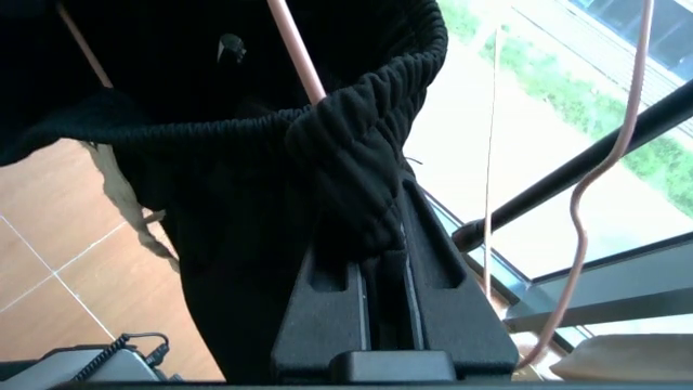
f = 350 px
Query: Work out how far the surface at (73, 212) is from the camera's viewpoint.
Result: Roughly 109.9 cm.
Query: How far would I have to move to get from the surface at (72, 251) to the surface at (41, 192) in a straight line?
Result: About 23.4 cm, straight-line.
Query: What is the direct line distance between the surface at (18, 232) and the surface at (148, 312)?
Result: That's roughly 46.5 cm.
